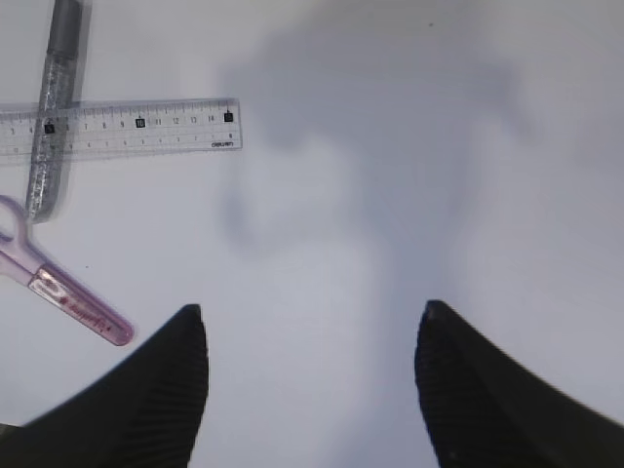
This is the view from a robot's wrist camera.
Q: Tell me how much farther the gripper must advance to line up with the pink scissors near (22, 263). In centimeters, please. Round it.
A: 16 centimeters.
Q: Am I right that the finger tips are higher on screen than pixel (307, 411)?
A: Yes.
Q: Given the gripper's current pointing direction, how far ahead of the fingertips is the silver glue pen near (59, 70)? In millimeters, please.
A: About 187 millimeters along the axis.
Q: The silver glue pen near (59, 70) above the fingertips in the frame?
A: Yes.
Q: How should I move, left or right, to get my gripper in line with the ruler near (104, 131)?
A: Left, I think.
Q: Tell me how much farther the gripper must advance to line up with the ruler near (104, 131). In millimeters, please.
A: 182 millimeters ahead.
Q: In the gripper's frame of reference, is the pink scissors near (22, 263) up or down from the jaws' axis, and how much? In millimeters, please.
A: It's 77 millimeters down in the gripper's frame.
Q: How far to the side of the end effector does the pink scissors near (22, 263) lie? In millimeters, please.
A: It's 174 millimeters to the left.
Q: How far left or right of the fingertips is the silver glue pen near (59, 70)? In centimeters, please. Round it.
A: Around 14 centimeters to the left.
